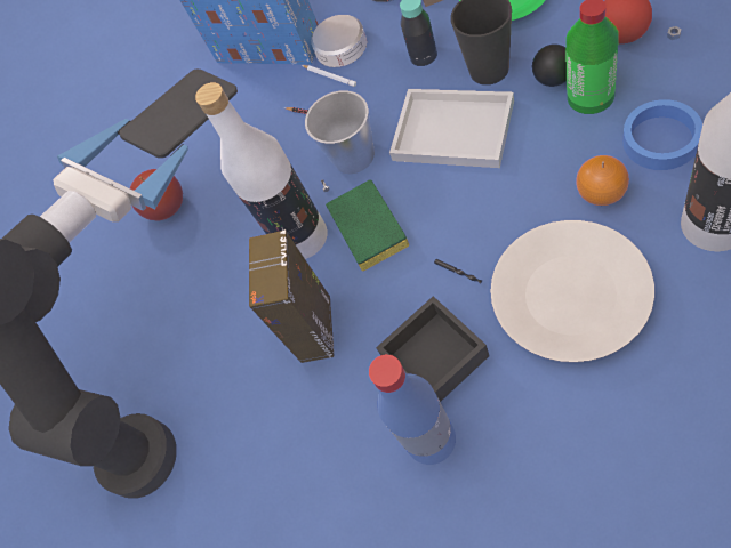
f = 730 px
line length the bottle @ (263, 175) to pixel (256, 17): 38.4 centimeters.
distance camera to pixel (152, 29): 131.9 centimeters.
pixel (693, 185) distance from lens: 80.1 centimeters.
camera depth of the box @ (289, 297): 78.5 centimeters.
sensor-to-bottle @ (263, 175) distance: 84.5 centimeters.
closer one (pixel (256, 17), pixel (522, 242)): Pixel (522, 242).
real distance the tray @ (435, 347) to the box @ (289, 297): 21.1 centimeters.
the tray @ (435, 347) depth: 89.5 centimeters.
